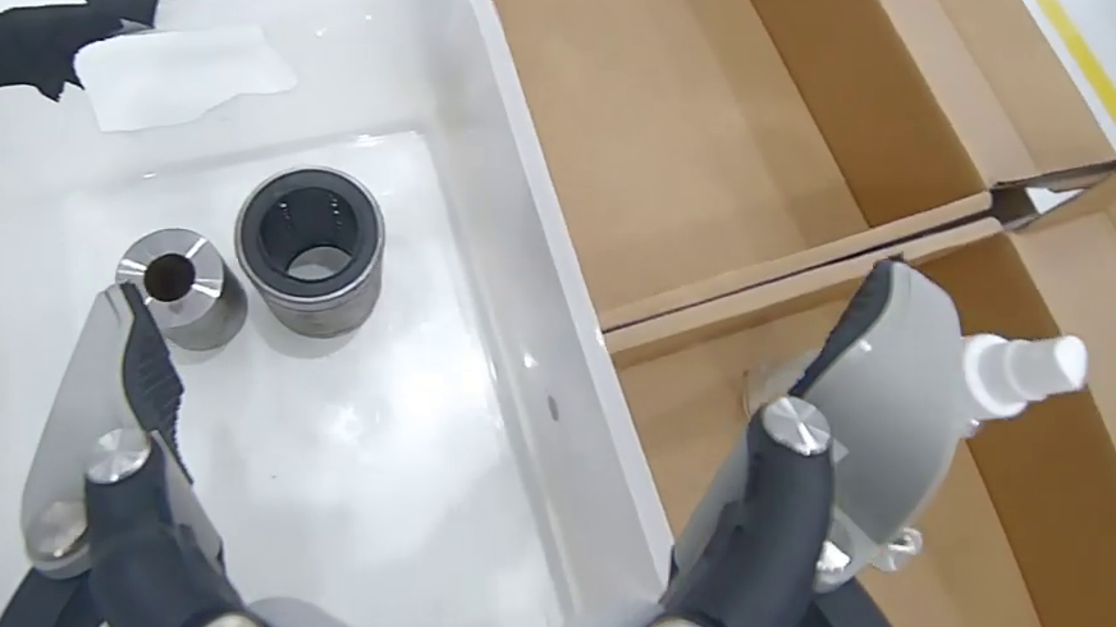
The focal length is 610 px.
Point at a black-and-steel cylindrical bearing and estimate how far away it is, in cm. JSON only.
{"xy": [307, 233], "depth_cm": 25.3}
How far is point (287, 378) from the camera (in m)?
0.27
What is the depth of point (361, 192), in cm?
22.3
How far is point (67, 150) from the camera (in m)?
0.26
